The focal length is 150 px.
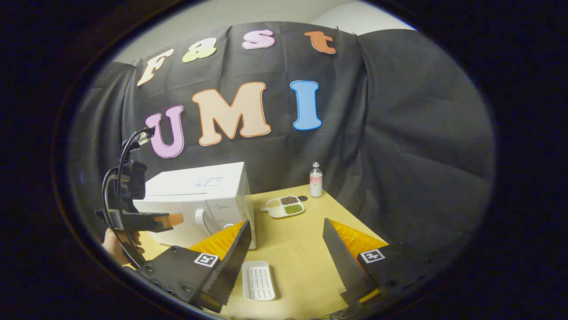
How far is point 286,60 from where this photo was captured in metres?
0.57

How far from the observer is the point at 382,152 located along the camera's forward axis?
67.4 centimetres

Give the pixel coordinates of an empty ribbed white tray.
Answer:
(258,280)

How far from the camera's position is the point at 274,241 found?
16.20 inches

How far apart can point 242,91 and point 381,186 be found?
3.155 feet

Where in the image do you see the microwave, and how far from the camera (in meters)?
(200,195), 0.290 meters

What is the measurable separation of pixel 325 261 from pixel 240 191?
1.079 feet

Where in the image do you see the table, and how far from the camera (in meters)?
(293, 249), 0.369 meters

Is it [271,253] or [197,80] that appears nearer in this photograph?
[271,253]

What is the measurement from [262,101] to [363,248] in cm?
69.7

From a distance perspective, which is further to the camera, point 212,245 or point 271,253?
point 271,253

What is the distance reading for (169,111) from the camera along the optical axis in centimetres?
50.9

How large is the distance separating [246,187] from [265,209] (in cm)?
18.1

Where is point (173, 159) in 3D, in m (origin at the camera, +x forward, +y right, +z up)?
(0.586, -0.589, 0.027)

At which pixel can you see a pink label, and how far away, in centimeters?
(316, 180), 62.4 centimeters

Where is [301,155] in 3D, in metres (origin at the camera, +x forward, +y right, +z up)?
(0.748, 0.089, 0.049)

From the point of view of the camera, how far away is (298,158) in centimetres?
74.8

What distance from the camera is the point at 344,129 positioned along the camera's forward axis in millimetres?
758

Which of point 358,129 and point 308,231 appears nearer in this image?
point 308,231

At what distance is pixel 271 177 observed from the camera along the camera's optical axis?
745 mm

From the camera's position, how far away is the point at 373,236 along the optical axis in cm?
34.1
